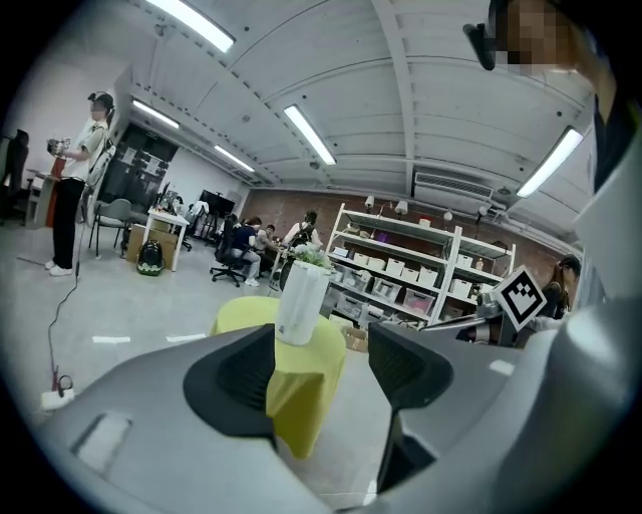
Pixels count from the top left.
What depth does the camera see the kettle near (301, 301) at? (Unit: cm)
The kettle near (301, 301) is at a depth of 41 cm.
Is it the spot at (394, 125) or the spot at (212, 315) that's closer to the camera?
Checking the spot at (394, 125) against the spot at (212, 315), the one with less depth is the spot at (212, 315).
What's the distance between the spot at (417, 248) and the kettle near (301, 301)? (Unit: cm)
The real-world distance between the spot at (417, 248) and the kettle near (301, 301) is approximately 274 cm.
